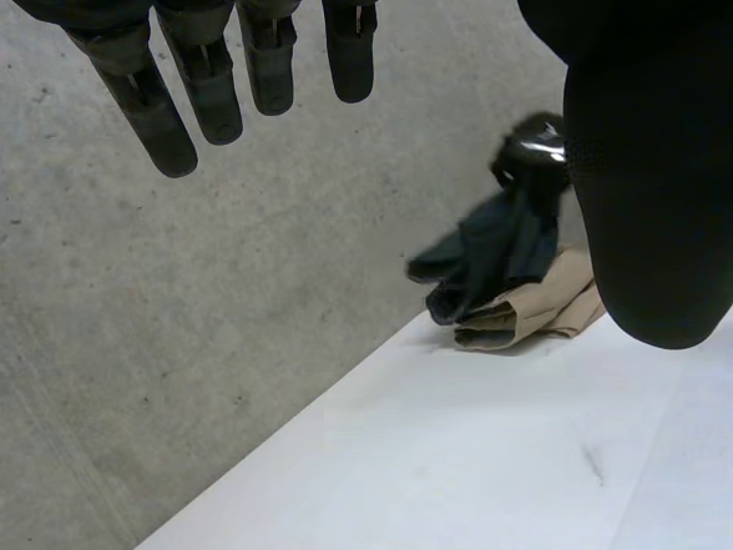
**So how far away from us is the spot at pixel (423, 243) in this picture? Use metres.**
1.051 metres, roughly.

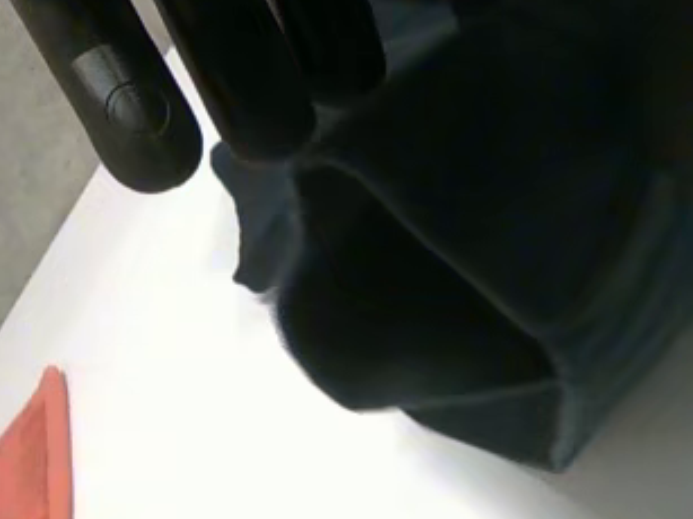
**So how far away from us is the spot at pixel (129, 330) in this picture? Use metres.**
0.514 metres, roughly.

